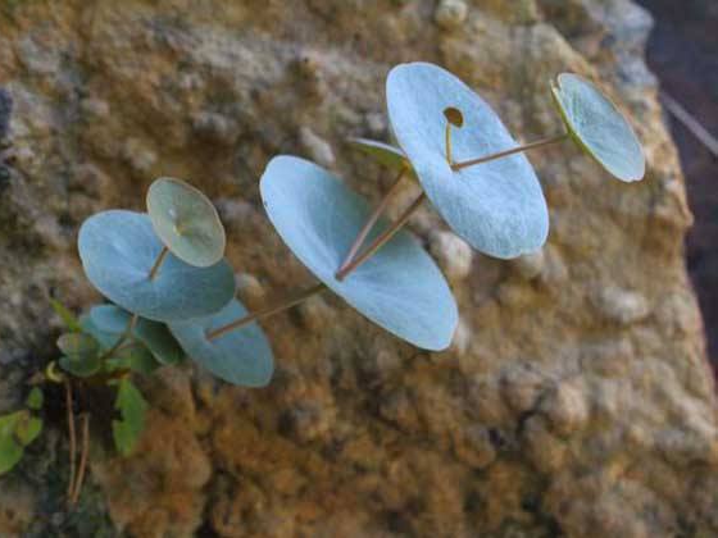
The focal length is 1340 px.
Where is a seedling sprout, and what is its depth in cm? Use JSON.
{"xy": [321, 232], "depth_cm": 41.5}
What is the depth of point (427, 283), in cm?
41.9
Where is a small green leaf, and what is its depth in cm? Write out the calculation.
Pixel: (141, 332)
Endpoints: (87, 315), (183, 354)
Size in pixels = sqrt((183 - 87)**2 + (354 - 315)**2) = 104 px
True size ~ 3.3 cm
Depth = focal length * true size / size in pixels = 1340 * 3.3 / 104 = 42.5 cm
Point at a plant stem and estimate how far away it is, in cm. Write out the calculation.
Pixel: (71, 437)
Endpoints: (68, 379), (71, 501)
Size in pixels = sqrt((71 - 68)**2 + (501 - 379)**2) = 122 px
True size ~ 4.0 cm
Depth = focal length * true size / size in pixels = 1340 * 4.0 / 122 = 43.9 cm
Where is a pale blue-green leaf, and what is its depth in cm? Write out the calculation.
Pixel: (330, 238)
Endpoints: (268, 169), (450, 338)
Size in pixels = sqrt((450 - 268)**2 + (338 - 169)**2) = 248 px
True size ~ 7.6 cm
Depth = focal length * true size / size in pixels = 1340 * 7.6 / 248 = 41.1 cm
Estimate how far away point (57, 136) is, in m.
0.479
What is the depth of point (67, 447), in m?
0.453
